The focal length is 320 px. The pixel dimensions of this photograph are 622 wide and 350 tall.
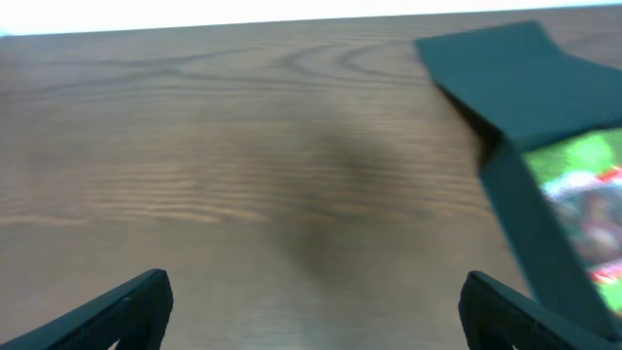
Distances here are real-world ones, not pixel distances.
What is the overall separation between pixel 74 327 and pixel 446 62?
499mm

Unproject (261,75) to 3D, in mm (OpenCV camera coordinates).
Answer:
(-78, -150, 473)

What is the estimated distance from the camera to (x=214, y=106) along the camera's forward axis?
1.475 feet

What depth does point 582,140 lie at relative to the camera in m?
0.308

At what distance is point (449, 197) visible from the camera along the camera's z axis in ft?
1.188

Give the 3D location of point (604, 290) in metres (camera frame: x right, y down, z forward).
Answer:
(0.225, 0.089, 0.243)

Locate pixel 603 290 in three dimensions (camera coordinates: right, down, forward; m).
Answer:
(0.224, 0.089, 0.243)

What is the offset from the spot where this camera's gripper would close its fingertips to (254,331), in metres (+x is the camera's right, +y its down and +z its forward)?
(-0.058, 0.119, 0.214)

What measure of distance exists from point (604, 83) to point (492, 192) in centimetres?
18.3

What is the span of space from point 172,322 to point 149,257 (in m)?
0.078

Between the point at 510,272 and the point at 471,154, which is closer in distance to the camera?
the point at 510,272

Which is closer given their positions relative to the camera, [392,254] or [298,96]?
[392,254]

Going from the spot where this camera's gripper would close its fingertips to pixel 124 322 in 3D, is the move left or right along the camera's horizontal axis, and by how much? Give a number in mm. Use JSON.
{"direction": "left", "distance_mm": 44}

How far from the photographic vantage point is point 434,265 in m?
0.328

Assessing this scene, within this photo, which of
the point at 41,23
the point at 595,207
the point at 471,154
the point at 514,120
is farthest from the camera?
the point at 41,23

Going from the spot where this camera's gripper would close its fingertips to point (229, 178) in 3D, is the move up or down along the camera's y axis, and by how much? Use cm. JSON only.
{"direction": "up", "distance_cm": 3.0}

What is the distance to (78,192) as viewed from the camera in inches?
15.63

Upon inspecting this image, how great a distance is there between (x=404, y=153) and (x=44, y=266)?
0.440 metres

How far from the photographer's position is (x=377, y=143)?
1.321 ft

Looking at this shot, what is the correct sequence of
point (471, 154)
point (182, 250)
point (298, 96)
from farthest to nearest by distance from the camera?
point (298, 96) → point (471, 154) → point (182, 250)

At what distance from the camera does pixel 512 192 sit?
31.8 cm

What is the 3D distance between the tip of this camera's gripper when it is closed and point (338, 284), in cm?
24.4

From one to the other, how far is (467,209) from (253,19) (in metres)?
0.448

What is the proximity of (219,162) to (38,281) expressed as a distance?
0.770 feet

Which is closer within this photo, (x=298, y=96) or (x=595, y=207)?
(x=595, y=207)

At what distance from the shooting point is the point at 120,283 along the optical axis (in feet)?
1.113

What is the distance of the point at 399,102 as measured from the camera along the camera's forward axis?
431mm
